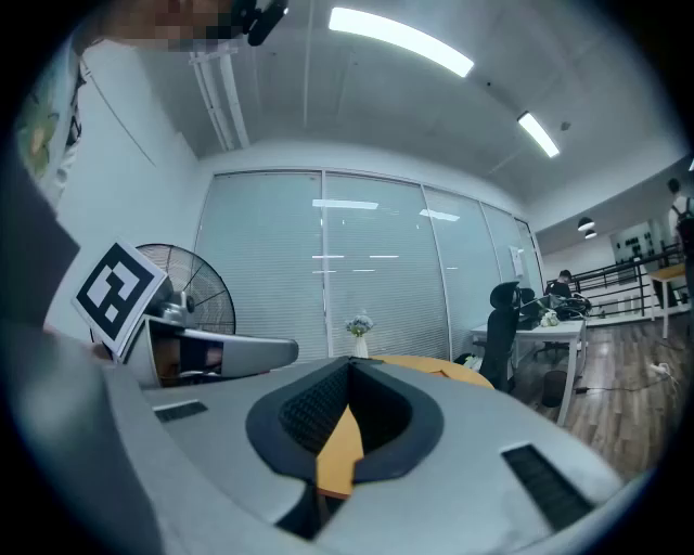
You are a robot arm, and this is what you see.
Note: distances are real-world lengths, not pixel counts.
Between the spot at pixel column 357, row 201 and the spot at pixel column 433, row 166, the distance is 1.42 m.
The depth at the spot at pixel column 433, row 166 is 1.87 m.
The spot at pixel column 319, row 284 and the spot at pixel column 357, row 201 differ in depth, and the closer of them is the spot at pixel column 319, row 284.
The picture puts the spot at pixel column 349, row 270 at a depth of 1.31 m.
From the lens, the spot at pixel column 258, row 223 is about 1.23 m away.
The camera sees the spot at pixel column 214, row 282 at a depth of 0.79 m.
